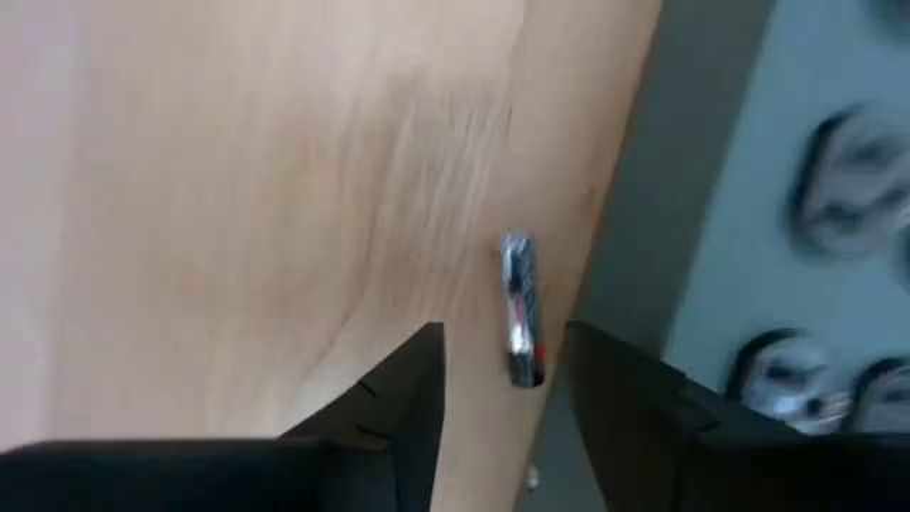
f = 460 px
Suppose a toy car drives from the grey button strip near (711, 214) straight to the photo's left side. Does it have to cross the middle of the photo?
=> Yes
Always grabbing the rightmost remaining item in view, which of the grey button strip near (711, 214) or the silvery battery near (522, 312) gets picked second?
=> The silvery battery
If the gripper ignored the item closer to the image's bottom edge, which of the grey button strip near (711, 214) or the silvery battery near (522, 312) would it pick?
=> The grey button strip
